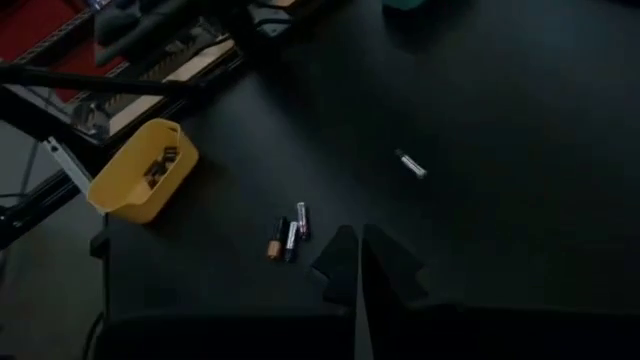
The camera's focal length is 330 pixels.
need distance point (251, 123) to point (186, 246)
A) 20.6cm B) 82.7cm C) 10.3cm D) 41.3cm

A) 20.6cm

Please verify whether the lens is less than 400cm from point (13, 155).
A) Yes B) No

A) Yes

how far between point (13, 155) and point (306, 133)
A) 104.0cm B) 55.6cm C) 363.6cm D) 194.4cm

C) 363.6cm

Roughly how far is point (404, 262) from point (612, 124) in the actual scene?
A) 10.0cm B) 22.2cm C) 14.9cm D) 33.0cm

D) 33.0cm

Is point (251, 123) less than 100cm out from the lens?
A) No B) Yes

B) Yes

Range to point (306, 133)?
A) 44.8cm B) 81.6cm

A) 44.8cm

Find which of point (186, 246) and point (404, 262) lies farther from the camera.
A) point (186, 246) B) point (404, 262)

A) point (186, 246)

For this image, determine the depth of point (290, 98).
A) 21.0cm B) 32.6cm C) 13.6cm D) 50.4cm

D) 50.4cm

